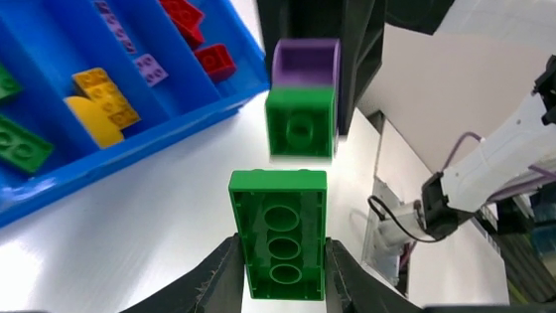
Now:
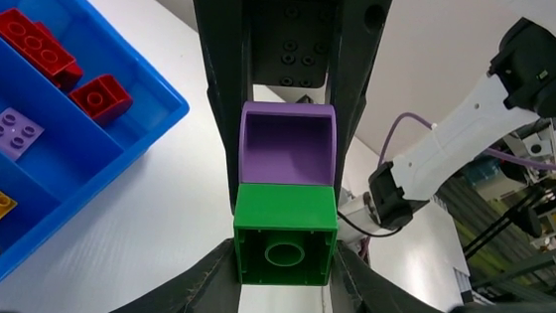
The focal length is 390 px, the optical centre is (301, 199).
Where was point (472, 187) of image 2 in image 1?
[538, 257]
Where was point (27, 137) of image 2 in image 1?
[156, 76]
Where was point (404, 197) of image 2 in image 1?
[448, 205]
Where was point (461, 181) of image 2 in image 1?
[526, 247]
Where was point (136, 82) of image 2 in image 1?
[242, 55]
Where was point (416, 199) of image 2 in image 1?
[460, 208]
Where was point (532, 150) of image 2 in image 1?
out of view
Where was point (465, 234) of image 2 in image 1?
[521, 303]
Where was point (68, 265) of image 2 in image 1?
[161, 178]
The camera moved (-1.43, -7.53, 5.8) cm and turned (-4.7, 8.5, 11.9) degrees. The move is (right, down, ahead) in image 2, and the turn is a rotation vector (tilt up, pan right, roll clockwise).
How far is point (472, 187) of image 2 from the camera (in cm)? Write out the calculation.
Same point in image 1: (538, 257)
Lens distortion: small
Corrected for the turn = (538, 257) rotated by (4.7, -8.5, -11.9) degrees = (467, 181)
Shift in y = 181 - 187 = -6 px, too small to triangulate
Depth ≈ 457.6 cm
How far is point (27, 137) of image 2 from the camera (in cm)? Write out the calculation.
Same point in image 1: (156, 76)
Lens distortion: small
Corrected for the turn = (156, 76) rotated by (4.7, -8.5, -11.9) degrees = (52, 72)
Shift in y = 72 - 137 = -65 px
Pixels from centre = 72 - 199 = -127 px
Depth = (focal length · move down - pixels from centre · move ahead) / shift = (390 · (-7.53) - (-127) · 5.8) / (-65) = (-2936.7 - (-736.6)) / (-65) = -2200.1 / (-65) = 33.8 cm
